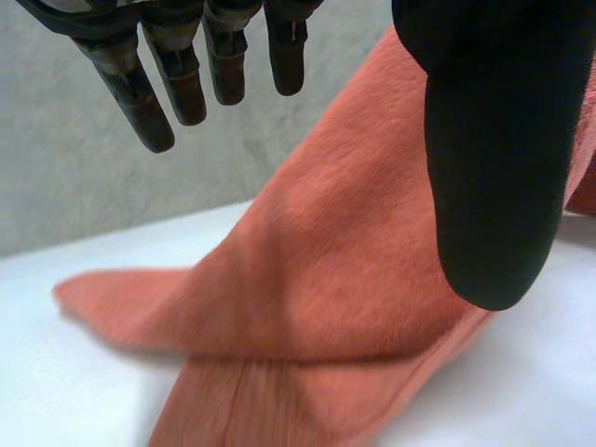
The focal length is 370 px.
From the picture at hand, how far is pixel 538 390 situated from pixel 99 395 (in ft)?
1.111

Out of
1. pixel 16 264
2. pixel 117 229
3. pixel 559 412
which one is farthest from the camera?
pixel 117 229

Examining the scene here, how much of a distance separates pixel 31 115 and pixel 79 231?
21.1 centimetres

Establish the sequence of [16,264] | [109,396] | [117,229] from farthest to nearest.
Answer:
[117,229] → [16,264] → [109,396]

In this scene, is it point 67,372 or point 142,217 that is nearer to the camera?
point 67,372

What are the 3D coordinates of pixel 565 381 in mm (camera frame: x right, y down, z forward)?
(192, 111, 261)

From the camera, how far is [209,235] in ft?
1.988

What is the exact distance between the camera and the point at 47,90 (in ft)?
1.984

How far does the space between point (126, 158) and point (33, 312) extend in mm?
339

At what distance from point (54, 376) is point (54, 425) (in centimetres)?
5.6

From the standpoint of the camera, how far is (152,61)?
642mm

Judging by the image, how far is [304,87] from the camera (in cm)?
74.4

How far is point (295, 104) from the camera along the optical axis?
74.8 centimetres

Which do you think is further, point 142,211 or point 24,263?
point 142,211

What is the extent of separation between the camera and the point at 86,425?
0.903 ft

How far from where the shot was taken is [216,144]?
2.347 feet

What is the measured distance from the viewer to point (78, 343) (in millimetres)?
360

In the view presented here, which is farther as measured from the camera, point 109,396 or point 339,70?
point 339,70

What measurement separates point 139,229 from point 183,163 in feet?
0.495

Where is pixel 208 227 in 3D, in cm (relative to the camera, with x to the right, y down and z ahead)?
(-15.8, 0.2, 63.7)

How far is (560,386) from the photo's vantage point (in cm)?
25.8

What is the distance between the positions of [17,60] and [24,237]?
29.5cm

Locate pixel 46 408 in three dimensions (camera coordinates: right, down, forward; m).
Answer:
(-0.201, 0.145, 0.289)
